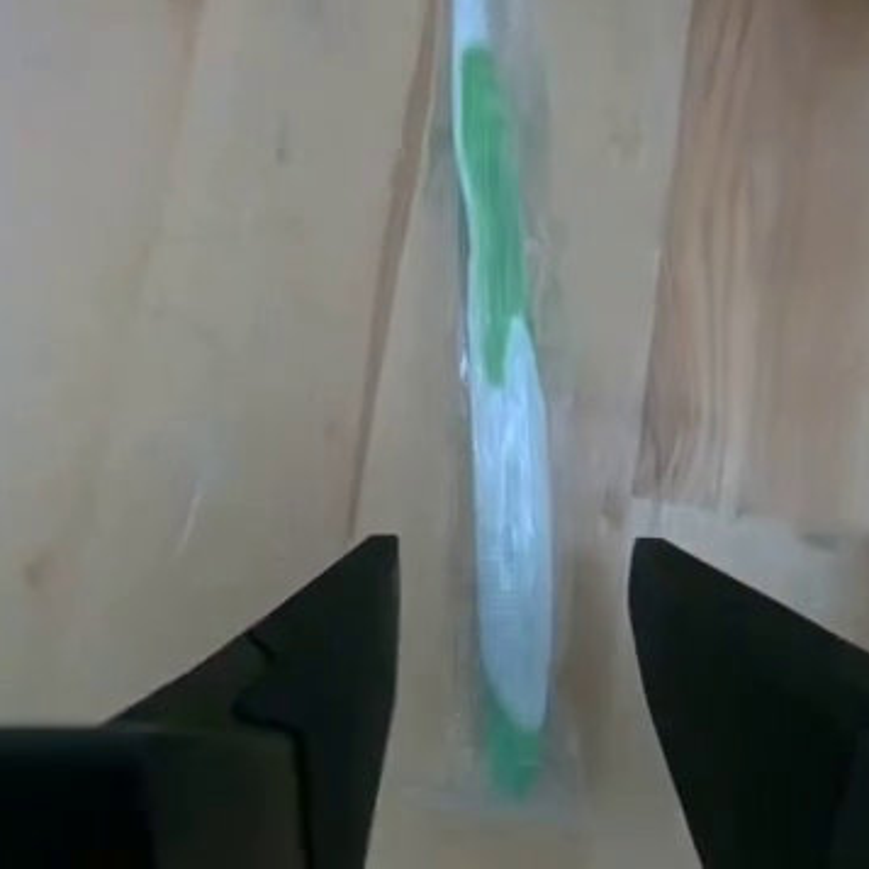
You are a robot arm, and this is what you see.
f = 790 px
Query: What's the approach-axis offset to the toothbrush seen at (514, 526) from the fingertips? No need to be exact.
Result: 19 mm
